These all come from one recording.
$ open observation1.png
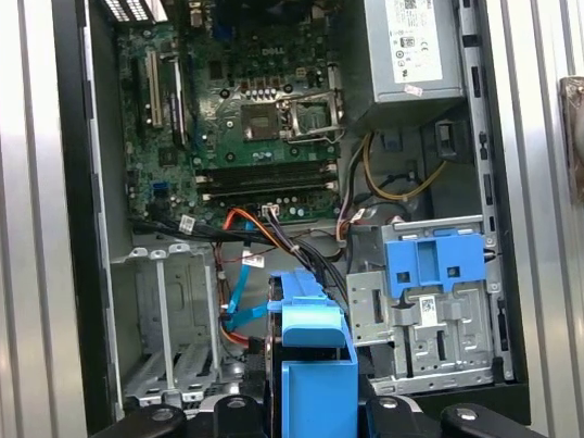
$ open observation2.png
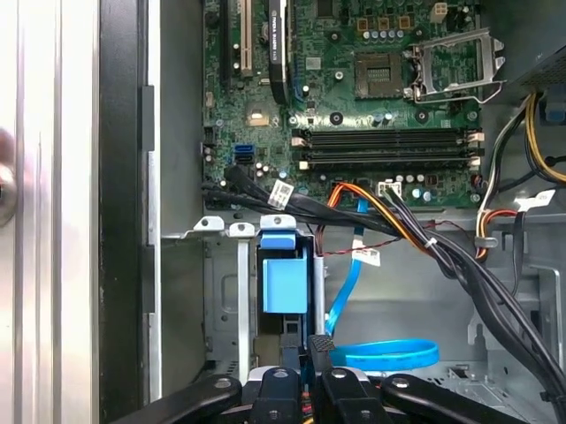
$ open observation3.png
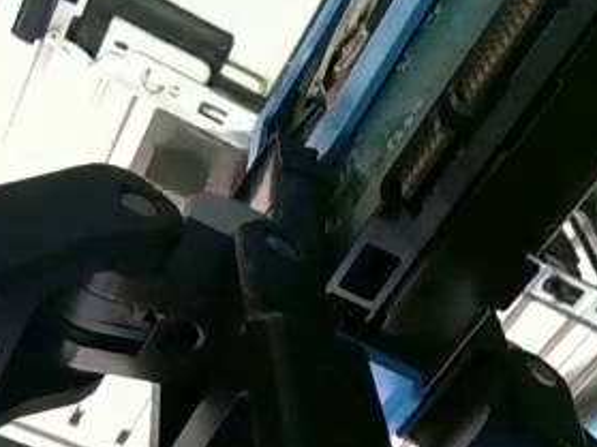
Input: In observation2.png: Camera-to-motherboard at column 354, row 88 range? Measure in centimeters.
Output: 31.2
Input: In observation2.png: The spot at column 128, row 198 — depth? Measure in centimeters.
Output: 16.0
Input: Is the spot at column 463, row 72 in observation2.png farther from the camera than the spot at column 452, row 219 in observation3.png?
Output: yes
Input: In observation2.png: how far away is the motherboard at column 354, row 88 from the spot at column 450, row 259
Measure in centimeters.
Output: 16.8
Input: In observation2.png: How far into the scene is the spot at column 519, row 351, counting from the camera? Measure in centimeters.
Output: 19.3
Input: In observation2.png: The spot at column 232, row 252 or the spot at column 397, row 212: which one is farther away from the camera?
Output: spot at column 232, row 252
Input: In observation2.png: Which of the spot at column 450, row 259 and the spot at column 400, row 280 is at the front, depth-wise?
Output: spot at column 450, row 259
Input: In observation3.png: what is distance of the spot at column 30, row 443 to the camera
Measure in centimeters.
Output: 67.3
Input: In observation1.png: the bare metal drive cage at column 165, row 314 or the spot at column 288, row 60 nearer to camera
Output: bare metal drive cage at column 165, row 314
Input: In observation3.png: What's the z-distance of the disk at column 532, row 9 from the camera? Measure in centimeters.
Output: 11.5
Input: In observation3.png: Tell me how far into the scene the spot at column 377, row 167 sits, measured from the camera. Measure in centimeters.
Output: 13.3
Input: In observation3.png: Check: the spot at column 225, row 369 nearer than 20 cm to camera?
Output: yes
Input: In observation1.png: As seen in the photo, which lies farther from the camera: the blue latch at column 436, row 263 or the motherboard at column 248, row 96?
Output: motherboard
